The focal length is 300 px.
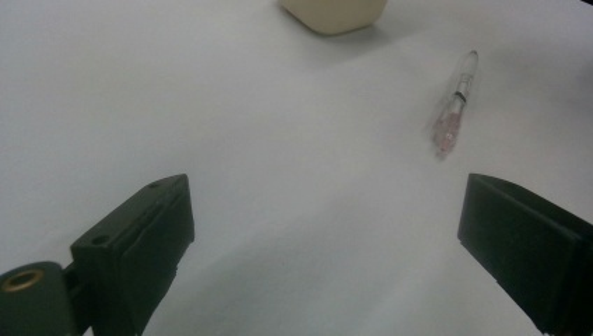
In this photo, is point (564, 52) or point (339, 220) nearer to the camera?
point (339, 220)

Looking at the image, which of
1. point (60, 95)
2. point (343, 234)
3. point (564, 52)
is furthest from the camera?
point (564, 52)

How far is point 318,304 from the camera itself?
0.411 ft

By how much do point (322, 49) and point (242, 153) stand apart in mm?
126

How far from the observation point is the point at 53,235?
125 mm

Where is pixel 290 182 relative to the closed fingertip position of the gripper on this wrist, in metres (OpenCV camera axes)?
(-0.013, 0.000, 0.046)

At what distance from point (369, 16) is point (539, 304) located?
252mm

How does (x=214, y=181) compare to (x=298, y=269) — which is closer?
(x=298, y=269)

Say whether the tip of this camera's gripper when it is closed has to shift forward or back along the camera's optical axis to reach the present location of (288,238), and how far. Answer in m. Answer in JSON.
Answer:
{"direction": "forward", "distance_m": 0.027}

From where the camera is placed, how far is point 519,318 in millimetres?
135

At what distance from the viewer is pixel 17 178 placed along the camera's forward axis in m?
0.137

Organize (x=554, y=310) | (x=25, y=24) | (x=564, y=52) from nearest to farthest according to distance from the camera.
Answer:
(x=554, y=310)
(x=25, y=24)
(x=564, y=52)

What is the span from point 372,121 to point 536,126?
0.133 m

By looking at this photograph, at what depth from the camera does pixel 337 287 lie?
13.1cm

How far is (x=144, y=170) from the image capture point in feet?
0.493

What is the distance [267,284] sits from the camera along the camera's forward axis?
12.7 centimetres

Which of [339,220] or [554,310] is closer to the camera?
[554,310]

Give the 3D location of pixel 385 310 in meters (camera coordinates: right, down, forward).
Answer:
(0.038, 0.060, 0.128)

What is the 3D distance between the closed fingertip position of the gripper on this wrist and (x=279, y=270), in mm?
44

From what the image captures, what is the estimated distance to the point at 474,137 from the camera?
0.207 metres

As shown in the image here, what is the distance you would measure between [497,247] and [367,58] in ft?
0.656

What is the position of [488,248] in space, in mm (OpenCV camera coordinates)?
(52, 22, 82)

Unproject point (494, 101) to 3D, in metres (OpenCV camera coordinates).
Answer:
(0.156, -0.053, 0.238)

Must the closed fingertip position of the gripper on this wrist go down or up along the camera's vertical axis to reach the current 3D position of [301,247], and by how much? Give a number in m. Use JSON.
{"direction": "down", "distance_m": 0.029}

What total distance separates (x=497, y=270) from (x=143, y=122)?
17.3 centimetres

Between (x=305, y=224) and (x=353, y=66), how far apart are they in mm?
144

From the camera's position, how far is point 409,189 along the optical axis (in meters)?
0.170
